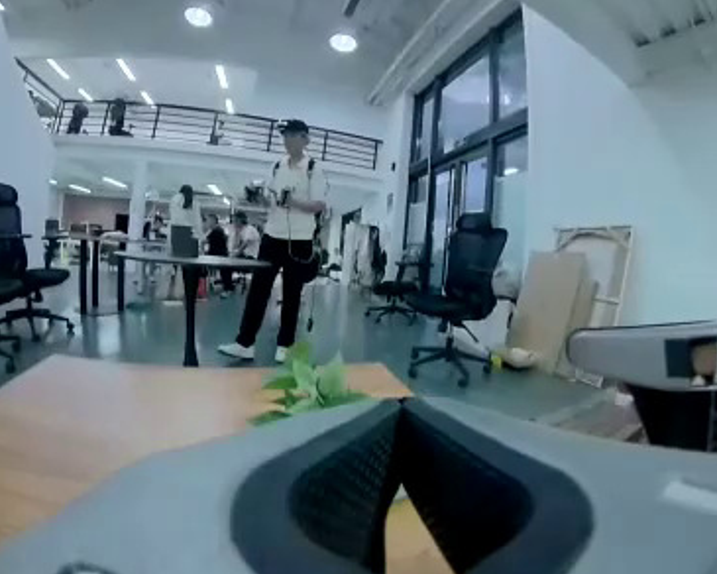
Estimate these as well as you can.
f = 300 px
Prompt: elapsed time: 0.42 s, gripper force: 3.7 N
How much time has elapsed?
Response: 0.42 s

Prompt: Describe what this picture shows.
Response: A gripper is in front of a wooden tabletop with a green plant, while a person in a cap and white shirt stands beyond it in a large open office with tables, black office chairs and tall windows.

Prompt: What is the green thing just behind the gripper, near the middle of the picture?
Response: A leafy plant

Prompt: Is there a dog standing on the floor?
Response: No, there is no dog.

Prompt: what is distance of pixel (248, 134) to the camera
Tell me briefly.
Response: 6.00 metres from the camera.

